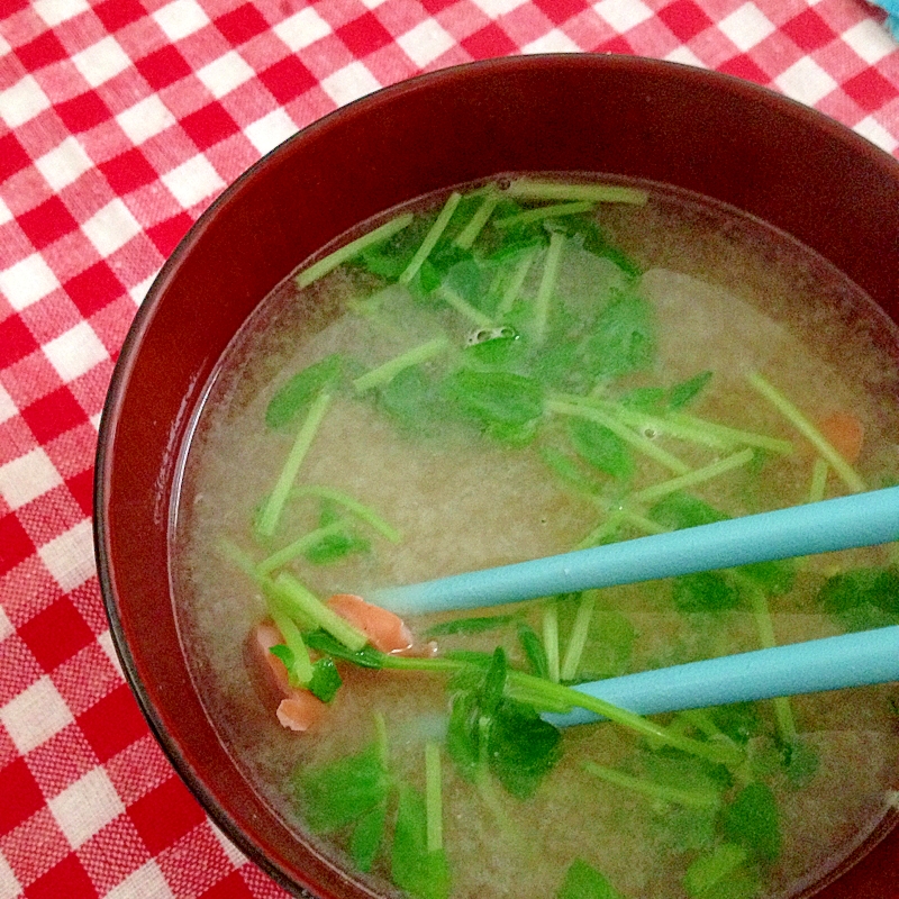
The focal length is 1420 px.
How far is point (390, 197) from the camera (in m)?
0.201
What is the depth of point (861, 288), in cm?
19.9
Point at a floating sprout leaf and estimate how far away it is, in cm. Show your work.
Position in the image: (342, 790)
Opposite edges: (302, 811), (383, 766)
Span in the image = √((383 − 302)² + (811 − 766)²) = 93 px
Actual span ≈ 1.2 cm
Distance from the camera = focal length × actual span ÷ span in the image = 1420 × 1.2 ÷ 93 = 18.3 cm
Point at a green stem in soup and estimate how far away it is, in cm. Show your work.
Position in the image: (291, 468)
Opposite edges: (261, 536), (325, 393)
Span in the image = √((325 − 261)² + (536 − 393)²) = 157 px
Actual span ≈ 2.1 cm
Distance from the camera = focal length × actual span ÷ span in the image = 1420 × 2.1 ÷ 157 = 19.0 cm
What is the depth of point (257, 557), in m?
0.190
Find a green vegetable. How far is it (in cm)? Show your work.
Position in the image: (500, 734)
Opposite edges: (469, 674), (536, 789)
Span in the image = √((536 − 469)² + (789 − 674)²) = 133 px
Actual span ≈ 1.6 cm
Distance from the camera = focal length × actual span ÷ span in the image = 1420 × 1.6 ÷ 133 = 17.1 cm
